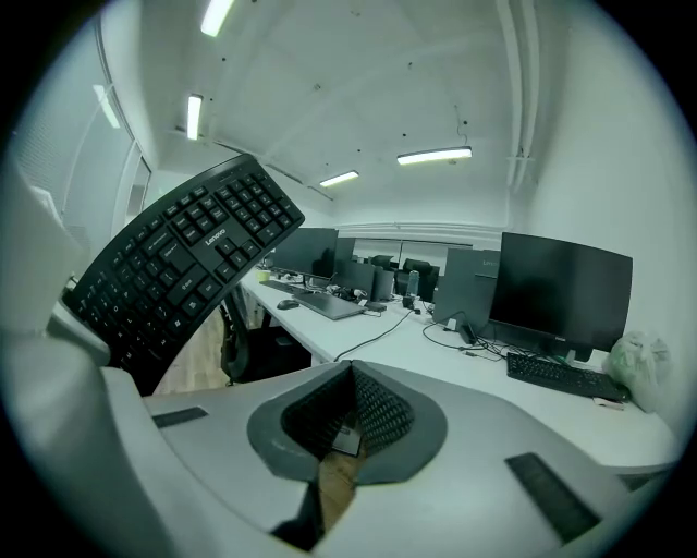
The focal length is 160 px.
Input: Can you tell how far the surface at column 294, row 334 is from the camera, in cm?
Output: Around 55.5 centimeters.
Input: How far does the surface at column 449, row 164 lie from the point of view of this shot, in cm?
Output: Around 255.3 centimeters.
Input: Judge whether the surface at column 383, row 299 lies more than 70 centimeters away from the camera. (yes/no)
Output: Yes.
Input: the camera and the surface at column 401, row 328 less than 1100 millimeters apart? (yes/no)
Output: Yes.
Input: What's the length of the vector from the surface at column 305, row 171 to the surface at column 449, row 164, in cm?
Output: Around 361.2 centimeters.
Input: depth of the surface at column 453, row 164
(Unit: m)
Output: Around 2.215 meters.
